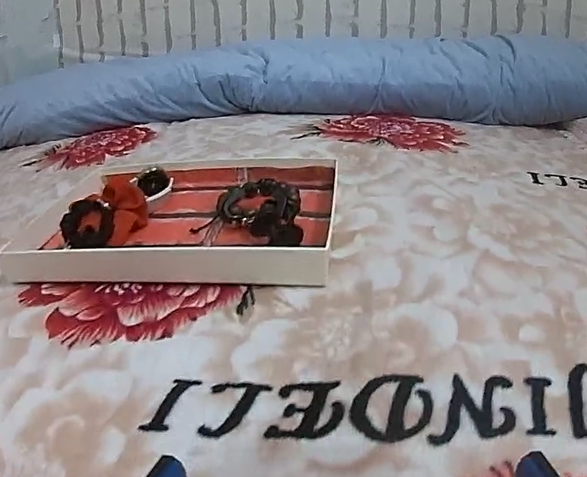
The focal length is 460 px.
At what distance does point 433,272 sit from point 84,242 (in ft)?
1.082

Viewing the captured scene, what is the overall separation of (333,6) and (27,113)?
87.5 cm

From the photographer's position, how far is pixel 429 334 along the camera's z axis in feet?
0.977

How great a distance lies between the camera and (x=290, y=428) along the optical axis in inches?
9.31

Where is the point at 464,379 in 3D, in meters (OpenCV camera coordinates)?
(0.104, 0.084, 0.255)

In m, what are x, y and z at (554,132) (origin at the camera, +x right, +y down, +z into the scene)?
(0.538, -0.250, 0.844)

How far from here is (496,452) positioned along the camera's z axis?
0.202 metres

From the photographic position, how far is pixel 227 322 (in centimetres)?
33.4

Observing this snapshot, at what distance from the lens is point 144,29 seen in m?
1.302

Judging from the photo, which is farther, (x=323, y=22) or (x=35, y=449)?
(x=323, y=22)

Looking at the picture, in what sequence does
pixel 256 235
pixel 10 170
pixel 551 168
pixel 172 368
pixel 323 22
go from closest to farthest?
pixel 172 368, pixel 256 235, pixel 551 168, pixel 10 170, pixel 323 22

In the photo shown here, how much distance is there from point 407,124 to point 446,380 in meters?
0.671

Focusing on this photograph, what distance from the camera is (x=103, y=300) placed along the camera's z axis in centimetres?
37.2

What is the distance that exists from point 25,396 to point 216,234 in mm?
246

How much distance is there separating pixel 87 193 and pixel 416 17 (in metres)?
1.062

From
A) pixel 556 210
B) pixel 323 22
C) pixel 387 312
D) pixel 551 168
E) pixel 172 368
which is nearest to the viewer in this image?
pixel 172 368

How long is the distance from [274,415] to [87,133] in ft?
3.188

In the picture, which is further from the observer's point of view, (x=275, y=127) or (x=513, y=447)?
(x=275, y=127)

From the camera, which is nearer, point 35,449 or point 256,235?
point 35,449

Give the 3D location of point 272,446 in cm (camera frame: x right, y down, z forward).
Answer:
(-1.3, 10.9, 22.5)

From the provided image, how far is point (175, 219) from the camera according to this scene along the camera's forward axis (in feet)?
1.634

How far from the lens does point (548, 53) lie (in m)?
0.824

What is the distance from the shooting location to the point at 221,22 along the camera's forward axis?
127.8 centimetres
